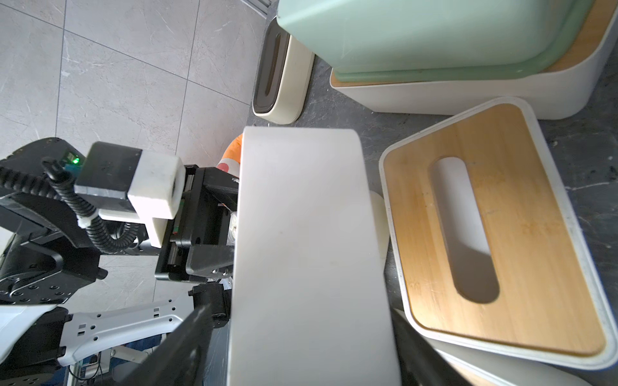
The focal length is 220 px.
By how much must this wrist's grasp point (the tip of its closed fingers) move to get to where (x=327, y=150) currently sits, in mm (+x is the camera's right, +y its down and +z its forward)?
(12, -68, 0)

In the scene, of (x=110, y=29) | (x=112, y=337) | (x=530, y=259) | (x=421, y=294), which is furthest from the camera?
(x=110, y=29)

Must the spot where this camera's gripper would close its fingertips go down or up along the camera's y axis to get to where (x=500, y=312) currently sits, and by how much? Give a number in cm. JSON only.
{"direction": "down", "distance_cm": 3.4}

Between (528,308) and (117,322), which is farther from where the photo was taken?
(117,322)

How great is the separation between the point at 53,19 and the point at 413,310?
825mm

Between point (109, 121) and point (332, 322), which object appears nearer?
point (332, 322)

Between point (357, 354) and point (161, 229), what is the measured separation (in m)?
0.174

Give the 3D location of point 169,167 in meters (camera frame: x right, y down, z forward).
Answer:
(-0.082, -0.016, 0.138)

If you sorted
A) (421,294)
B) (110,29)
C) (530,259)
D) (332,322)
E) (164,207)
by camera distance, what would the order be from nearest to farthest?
1. (332,322)
2. (164,207)
3. (530,259)
4. (421,294)
5. (110,29)

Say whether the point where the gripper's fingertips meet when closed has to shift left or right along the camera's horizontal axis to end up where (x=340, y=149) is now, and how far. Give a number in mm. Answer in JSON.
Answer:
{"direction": "right", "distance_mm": 18}

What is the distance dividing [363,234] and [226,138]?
28.45 inches

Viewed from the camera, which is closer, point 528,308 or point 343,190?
point 343,190

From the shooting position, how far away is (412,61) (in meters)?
0.168

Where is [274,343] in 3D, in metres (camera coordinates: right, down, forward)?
(-0.008, 0.045, 0.070)

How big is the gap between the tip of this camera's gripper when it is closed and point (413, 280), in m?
0.169

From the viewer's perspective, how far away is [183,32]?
598mm

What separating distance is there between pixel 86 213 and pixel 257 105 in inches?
15.77

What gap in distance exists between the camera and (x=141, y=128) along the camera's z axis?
596mm

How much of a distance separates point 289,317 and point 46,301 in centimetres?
30.6

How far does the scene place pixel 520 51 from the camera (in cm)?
12.6

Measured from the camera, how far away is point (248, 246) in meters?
0.080

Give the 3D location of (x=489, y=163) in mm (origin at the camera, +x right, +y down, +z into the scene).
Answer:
(157, -23, 177)

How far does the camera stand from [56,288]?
8.52 inches

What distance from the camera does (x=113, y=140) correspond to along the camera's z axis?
56.8cm

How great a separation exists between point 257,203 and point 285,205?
11 millimetres

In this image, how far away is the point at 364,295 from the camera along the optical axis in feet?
0.253

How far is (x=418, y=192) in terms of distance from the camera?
0.717 feet
